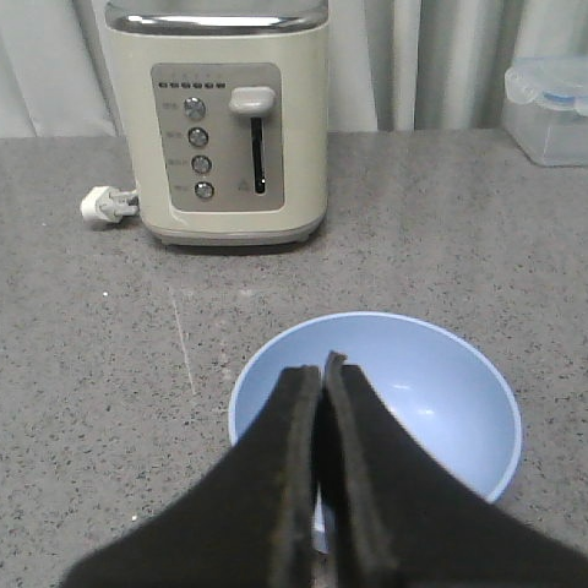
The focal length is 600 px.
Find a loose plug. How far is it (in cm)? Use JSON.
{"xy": [104, 206], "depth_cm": 49.7}
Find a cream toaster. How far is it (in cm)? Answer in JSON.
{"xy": [222, 123], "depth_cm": 40.6}
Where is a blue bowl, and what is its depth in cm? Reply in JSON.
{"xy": [441, 392], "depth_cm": 32.7}
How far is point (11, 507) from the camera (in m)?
0.301
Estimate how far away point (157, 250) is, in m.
0.486
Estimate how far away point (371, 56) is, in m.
0.645
